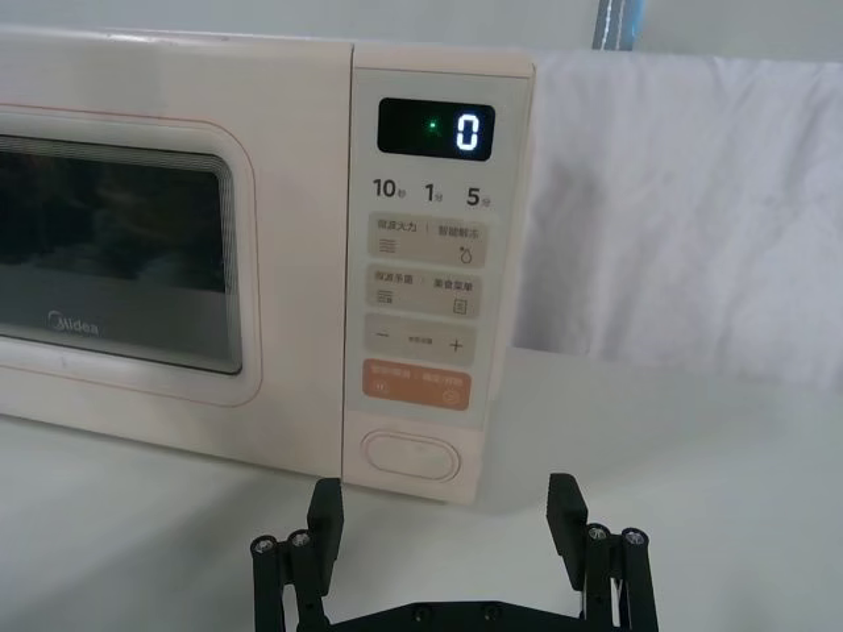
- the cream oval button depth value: 11.5 inches.
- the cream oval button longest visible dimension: 2.2 inches.
